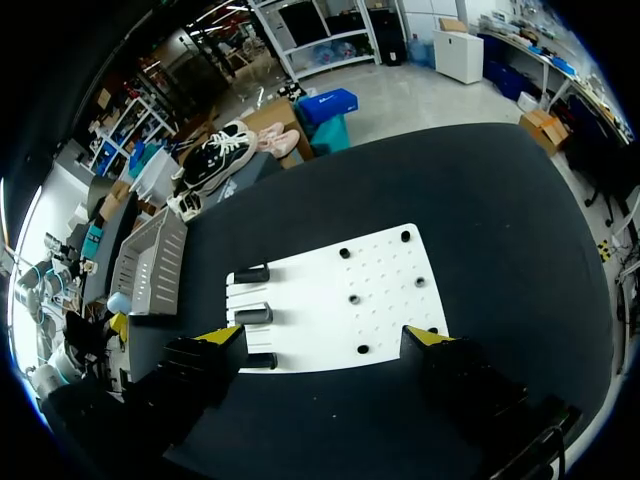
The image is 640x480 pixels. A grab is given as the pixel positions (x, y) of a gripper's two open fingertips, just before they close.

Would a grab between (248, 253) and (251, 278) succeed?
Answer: No

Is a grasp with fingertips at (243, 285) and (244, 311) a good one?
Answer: No

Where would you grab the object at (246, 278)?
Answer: [[256, 263], [258, 291]]

